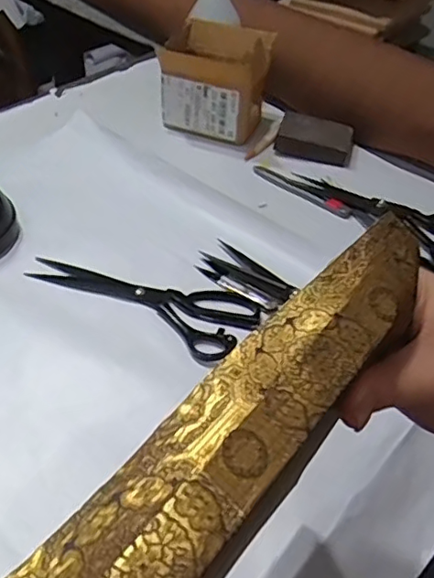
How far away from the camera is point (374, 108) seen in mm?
807

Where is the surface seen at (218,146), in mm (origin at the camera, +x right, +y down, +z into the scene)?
(2, -199, 785)

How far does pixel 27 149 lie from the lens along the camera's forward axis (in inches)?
30.25

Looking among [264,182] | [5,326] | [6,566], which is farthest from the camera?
[264,182]

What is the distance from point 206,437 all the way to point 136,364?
1.094 feet

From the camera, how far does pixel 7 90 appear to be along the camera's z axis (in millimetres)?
1914

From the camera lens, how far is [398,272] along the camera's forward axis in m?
0.256

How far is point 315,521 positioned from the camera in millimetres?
426

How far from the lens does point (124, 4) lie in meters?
1.006

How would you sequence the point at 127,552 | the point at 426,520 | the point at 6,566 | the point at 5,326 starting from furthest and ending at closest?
the point at 5,326, the point at 426,520, the point at 6,566, the point at 127,552

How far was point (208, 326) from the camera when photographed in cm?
54.5

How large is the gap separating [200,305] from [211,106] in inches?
12.92

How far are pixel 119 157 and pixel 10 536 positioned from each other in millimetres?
474

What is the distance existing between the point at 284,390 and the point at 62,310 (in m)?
0.384

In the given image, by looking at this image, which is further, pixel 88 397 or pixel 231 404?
pixel 88 397

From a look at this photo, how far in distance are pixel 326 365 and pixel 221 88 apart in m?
0.594

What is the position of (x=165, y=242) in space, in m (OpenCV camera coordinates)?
(-0.059, -0.052, 0.639)

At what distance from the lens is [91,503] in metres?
0.182

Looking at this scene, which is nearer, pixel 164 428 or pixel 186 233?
pixel 164 428

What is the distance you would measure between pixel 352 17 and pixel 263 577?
80.3 cm

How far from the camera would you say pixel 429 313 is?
0.285 metres

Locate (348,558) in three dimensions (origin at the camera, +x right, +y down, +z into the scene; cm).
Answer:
(9.4, 19.3, 42.3)

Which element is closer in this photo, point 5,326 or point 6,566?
point 6,566
